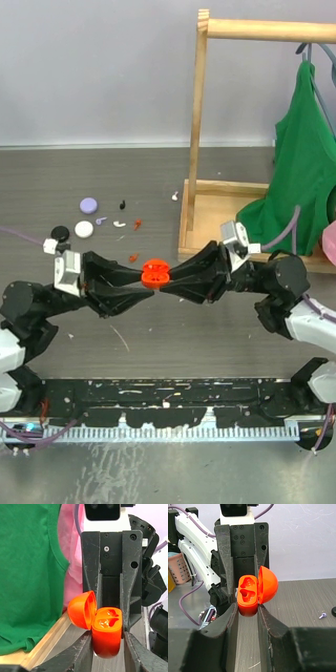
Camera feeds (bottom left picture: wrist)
Is the lid at (81,610) within a radius of 2 cm around the gripper fingertips?
no
